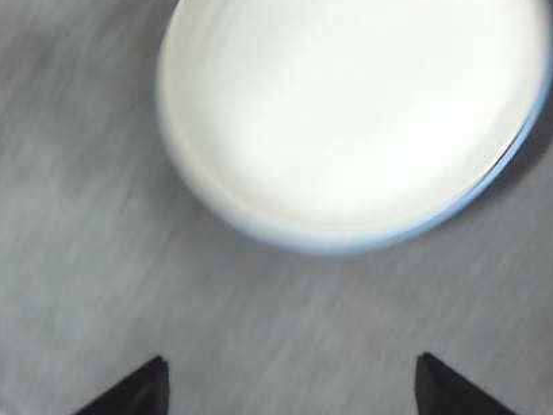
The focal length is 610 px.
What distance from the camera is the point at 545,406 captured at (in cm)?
25.9

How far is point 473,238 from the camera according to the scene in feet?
0.960

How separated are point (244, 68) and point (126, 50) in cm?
9.7

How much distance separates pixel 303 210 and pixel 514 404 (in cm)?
13.6

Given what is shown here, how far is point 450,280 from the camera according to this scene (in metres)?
0.291

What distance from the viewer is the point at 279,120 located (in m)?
0.350

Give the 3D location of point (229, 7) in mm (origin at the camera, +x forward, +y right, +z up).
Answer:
(390, -30, 126)

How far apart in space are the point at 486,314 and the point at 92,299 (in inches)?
9.04

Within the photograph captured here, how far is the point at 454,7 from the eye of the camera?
0.323 meters

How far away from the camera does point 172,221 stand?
36.8cm

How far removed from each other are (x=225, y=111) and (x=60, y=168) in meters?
0.127

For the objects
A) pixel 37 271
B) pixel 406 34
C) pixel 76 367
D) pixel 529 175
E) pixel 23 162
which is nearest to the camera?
pixel 529 175

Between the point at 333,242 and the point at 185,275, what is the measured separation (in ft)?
0.325

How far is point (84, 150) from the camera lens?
41.0 centimetres

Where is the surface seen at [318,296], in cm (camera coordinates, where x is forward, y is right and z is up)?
(31.7, 2.2, -4.7)

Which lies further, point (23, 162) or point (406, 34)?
point (23, 162)

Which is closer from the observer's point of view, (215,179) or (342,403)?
(342,403)

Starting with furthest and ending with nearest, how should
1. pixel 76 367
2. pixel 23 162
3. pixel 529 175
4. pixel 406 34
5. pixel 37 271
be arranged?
1. pixel 23 162
2. pixel 37 271
3. pixel 76 367
4. pixel 406 34
5. pixel 529 175

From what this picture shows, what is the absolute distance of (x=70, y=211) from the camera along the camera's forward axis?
0.400m

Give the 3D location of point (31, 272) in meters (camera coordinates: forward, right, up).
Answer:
(0.398, -0.158, -0.042)

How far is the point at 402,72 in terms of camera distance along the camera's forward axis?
0.328 meters

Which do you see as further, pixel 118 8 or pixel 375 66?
pixel 118 8

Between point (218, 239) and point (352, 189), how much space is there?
86mm
